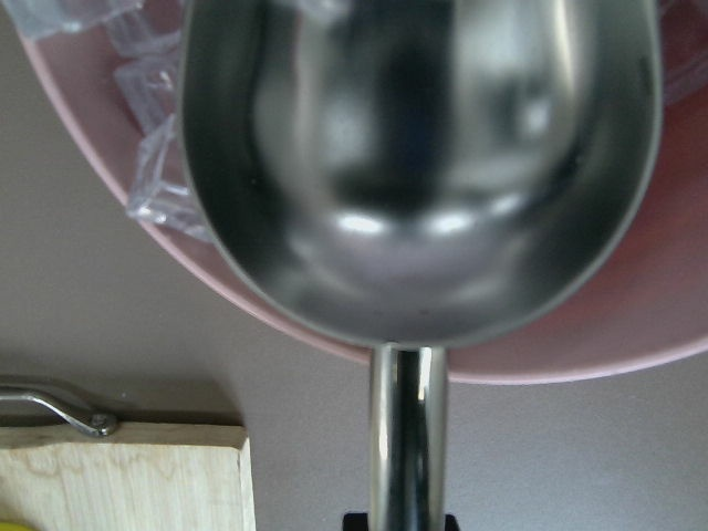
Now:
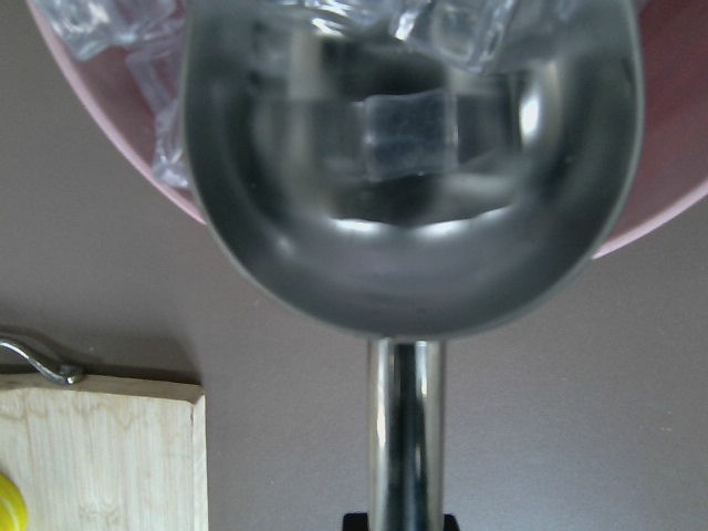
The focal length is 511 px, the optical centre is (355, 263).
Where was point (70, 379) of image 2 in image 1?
[104, 431]
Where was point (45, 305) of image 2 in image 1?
[71, 353]
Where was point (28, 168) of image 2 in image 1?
[41, 208]
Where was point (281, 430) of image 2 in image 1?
[332, 467]
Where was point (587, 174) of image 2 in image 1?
moved
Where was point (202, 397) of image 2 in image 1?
[247, 439]
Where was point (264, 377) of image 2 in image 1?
[312, 414]
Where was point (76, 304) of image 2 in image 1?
[104, 350]
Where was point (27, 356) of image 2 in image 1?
[54, 409]
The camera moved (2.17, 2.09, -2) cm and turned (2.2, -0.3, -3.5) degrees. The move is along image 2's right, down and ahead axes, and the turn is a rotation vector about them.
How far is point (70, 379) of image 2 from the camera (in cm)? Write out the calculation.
Same point in image 1: (104, 431)
Lens distortion: small
Corrected for the turn = (104, 431) rotated by (-2.2, 0.3, 3.5) degrees = (94, 437)
Shift in y = 437 − 379 = 58 px
Pixels from centre = 437 − 263 = 174 px
Depth = (focal length × move down − pixels from centre × move ahead) / shift = (511 × 2.09 − 174 × (-2)) / 58 = (1067.99 − (-348)) / 58 = 1415.99 / 58 = 24.4 cm
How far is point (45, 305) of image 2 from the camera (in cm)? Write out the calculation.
Same point in image 1: (71, 353)
Lens distortion: small
Corrected for the turn = (71, 353) rotated by (-2.2, 0.3, 3.5) degrees = (67, 356)
Shift in y = 356 − 305 = 51 px
Pixels from centre = 356 − 263 = 93 px
Depth = (focal length × move down − pixels from centre × move ahead) / shift = (511 × 2.09 − 93 × (-2)) / 51 = (1067.99 − (-186)) / 51 = 1253.99 / 51 = 24.6 cm
